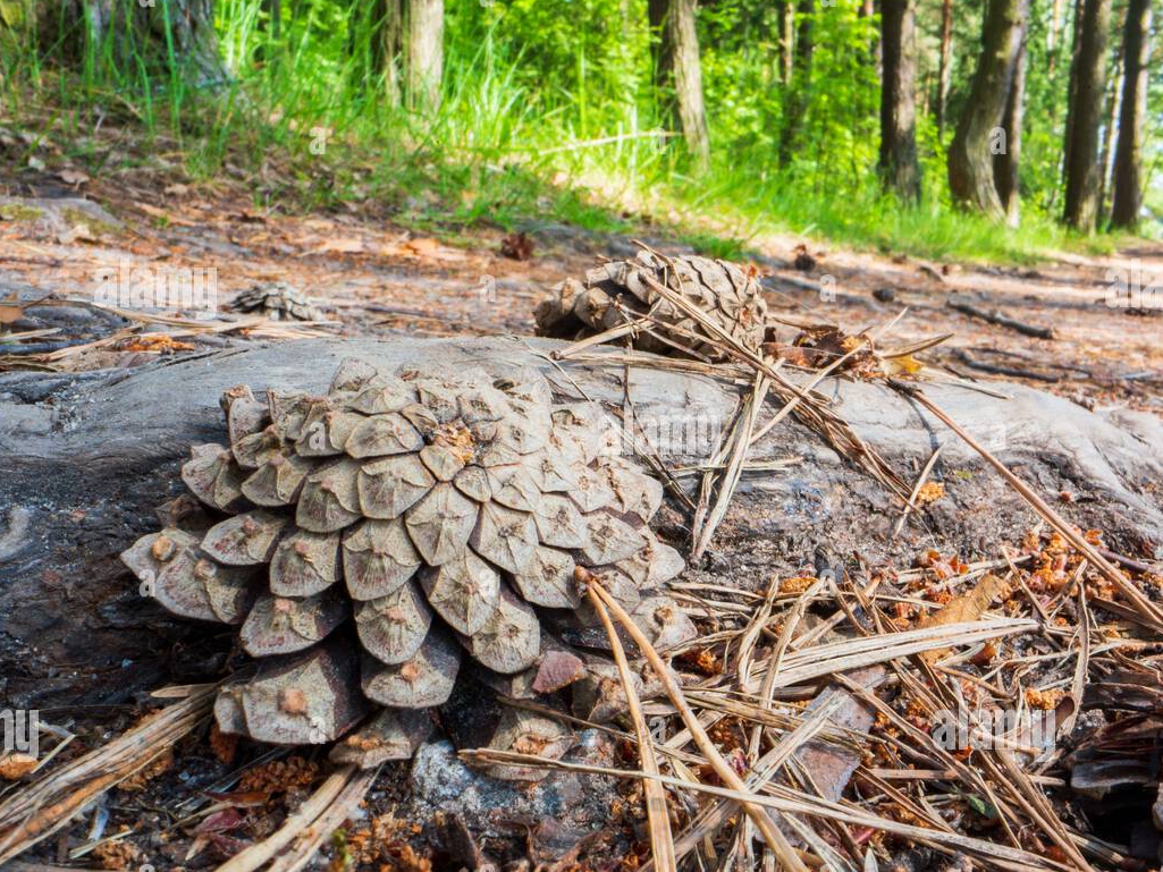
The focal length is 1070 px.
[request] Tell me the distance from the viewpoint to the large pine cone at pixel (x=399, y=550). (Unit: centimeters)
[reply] 10.0 centimeters
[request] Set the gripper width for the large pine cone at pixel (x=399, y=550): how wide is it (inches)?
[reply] 2.0 inches
